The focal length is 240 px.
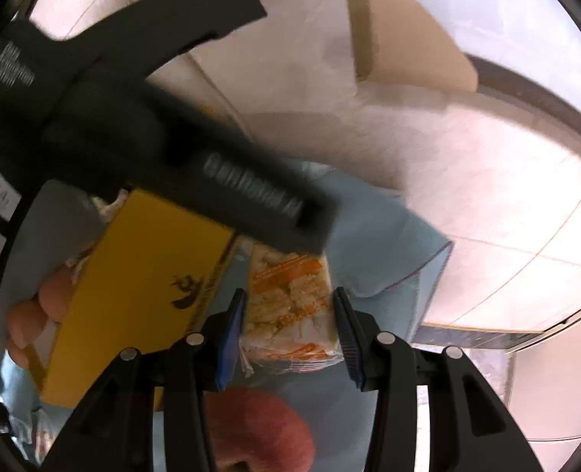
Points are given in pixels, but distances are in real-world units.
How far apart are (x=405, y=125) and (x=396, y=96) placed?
3.5 centimetres

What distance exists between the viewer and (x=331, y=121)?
242 millimetres

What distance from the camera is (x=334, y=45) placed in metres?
0.167

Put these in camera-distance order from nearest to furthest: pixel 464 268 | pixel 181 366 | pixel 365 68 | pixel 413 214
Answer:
1. pixel 181 366
2. pixel 365 68
3. pixel 413 214
4. pixel 464 268

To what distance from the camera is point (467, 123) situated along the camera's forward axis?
17.5 cm

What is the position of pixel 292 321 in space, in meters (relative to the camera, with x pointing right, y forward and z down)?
(0.001, 0.112, 0.042)

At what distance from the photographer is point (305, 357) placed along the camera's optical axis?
0.355 ft

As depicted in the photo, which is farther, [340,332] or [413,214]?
[413,214]

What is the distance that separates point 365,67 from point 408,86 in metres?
0.056

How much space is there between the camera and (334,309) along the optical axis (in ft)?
0.369

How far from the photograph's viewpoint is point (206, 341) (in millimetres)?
77

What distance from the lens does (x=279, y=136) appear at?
0.281 meters

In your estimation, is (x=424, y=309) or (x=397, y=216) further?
(x=397, y=216)

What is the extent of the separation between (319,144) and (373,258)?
15.1cm

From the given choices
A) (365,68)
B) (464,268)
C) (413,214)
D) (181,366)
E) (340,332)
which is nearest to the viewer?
(181,366)

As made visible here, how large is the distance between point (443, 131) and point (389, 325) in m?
0.205

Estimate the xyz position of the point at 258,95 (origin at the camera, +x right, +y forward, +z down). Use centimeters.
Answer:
(-3.7, 23.8, -16.2)

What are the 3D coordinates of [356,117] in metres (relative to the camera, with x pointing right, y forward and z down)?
(0.071, 0.227, -0.128)

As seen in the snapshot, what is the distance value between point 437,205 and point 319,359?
0.275 meters

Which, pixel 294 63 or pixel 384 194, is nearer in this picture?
pixel 294 63

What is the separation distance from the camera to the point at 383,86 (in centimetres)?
18.6

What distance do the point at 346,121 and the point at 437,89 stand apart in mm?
119

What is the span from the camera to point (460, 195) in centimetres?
25.2
